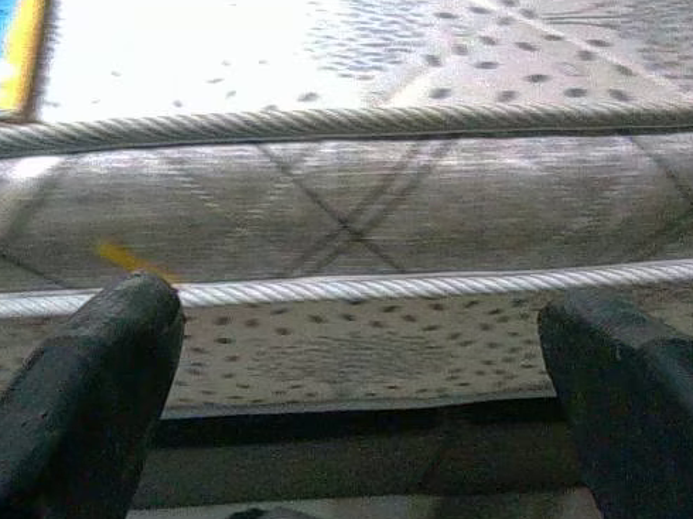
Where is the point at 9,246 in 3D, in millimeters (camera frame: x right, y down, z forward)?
(-138, -5, 229)

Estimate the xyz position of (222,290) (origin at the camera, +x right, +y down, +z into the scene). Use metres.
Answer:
(-0.054, 0.014, 0.250)

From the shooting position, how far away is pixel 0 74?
0.236 meters

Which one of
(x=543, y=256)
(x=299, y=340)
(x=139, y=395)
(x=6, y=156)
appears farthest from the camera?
(x=299, y=340)

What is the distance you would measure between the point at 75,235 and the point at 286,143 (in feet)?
0.309

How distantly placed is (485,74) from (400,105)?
4.0 cm

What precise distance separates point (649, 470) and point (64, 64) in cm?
26.0

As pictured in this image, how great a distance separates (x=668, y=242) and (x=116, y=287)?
238mm

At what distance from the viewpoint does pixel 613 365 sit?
8.0cm

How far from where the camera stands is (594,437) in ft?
0.286

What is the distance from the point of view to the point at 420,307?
26.6 cm

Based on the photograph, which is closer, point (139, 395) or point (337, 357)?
point (139, 395)

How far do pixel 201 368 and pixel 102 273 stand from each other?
8.6 cm

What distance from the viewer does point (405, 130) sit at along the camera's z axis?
22.6 centimetres

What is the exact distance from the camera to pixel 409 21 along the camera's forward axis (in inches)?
10.38

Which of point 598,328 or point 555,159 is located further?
point 555,159

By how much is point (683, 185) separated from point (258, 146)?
0.171m

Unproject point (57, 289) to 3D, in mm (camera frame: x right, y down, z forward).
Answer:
(-125, 13, 243)

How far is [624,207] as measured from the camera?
24.1cm

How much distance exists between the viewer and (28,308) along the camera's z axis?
0.812 feet

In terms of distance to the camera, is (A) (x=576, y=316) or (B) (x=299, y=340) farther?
(B) (x=299, y=340)

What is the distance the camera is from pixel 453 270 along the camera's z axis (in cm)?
25.2

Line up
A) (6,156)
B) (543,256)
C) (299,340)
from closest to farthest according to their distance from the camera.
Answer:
(6,156), (543,256), (299,340)
